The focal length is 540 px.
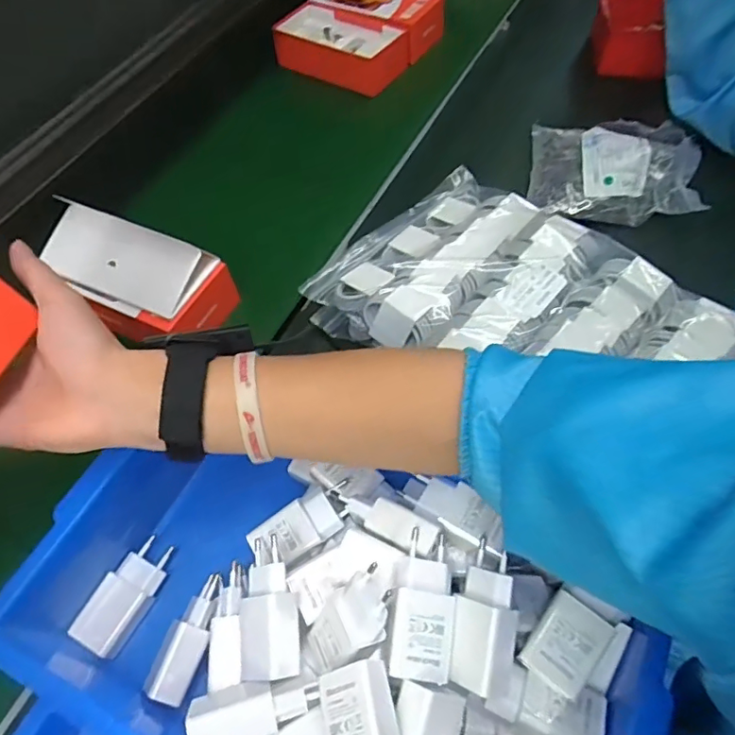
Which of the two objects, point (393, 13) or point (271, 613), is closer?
point (271, 613)

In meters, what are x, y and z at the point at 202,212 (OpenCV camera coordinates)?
(-0.218, -0.206, 0.717)

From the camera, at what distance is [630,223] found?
58.7 centimetres

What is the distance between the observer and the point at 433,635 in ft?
1.02

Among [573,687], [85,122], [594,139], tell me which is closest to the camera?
[573,687]

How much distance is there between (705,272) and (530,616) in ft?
1.32

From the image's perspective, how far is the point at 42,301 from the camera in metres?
0.32

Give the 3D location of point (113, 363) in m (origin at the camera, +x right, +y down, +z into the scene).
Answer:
(-0.143, -0.002, 0.305)

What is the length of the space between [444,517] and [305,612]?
0.357ft

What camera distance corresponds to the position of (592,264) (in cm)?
47.1

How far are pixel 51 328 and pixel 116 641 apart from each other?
22.8cm

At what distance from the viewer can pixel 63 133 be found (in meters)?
0.74

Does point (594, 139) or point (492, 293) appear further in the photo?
point (594, 139)

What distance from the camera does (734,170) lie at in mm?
614

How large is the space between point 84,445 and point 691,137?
68.5cm

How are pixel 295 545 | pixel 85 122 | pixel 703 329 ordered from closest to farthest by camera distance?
pixel 295 545 < pixel 703 329 < pixel 85 122

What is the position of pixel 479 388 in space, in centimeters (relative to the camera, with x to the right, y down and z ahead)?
(6.1, 1.2, 29.7)

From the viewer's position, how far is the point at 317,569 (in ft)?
1.17

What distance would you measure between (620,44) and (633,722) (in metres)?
0.77

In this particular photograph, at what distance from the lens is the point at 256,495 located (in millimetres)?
446

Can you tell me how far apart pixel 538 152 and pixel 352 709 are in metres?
0.61

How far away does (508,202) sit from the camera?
0.53 meters

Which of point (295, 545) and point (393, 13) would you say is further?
point (393, 13)
